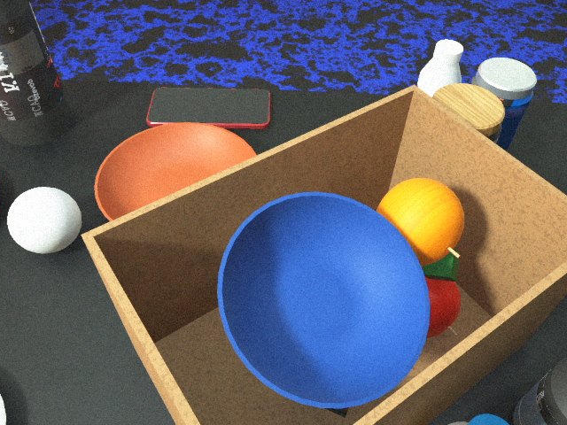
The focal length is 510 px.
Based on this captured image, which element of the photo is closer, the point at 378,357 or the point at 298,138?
the point at 378,357

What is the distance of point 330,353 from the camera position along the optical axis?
352mm

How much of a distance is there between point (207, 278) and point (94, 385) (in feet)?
0.44

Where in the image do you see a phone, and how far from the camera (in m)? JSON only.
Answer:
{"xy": [210, 107], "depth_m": 0.676}

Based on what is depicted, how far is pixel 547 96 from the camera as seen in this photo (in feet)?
6.94

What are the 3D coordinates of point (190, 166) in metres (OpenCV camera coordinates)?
(-0.110, -0.054, 0.610)

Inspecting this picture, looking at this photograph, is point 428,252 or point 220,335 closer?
point 428,252

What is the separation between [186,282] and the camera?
432mm

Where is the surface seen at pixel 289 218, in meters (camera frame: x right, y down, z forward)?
(0.004, 0.004, 0.365)

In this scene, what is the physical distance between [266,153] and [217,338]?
18.7 centimetres

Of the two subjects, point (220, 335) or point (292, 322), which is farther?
point (220, 335)

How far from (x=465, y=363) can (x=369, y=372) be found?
6.1 cm

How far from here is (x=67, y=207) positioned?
0.50 meters

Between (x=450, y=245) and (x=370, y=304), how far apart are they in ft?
0.25

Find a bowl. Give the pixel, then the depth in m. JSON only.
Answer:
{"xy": [323, 300], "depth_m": 0.367}

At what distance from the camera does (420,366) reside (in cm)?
45.4

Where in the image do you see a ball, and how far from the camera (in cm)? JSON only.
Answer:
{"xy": [44, 220], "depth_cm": 48.6}

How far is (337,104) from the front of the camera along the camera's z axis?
2.290 ft

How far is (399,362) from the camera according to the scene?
1.083ft

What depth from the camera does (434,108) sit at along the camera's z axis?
0.43 meters
